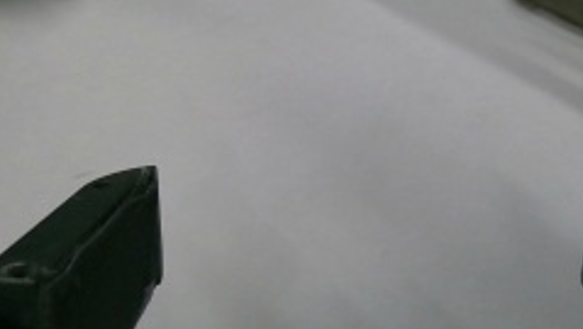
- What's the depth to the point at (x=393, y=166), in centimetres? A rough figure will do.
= 16
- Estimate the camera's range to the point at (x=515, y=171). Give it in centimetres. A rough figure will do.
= 15
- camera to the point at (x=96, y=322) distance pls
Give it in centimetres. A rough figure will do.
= 7
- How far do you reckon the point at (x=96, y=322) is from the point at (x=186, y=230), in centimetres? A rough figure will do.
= 8
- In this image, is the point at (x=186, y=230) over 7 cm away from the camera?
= Yep
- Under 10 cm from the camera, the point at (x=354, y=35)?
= Nope
